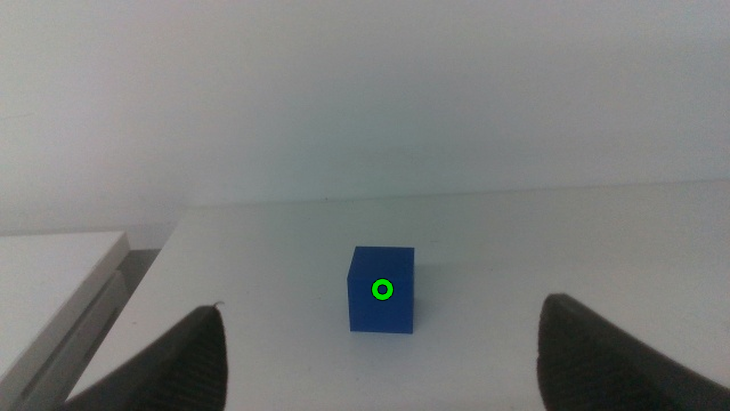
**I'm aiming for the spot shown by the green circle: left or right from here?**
right

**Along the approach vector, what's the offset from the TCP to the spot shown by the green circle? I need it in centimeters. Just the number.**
24.6

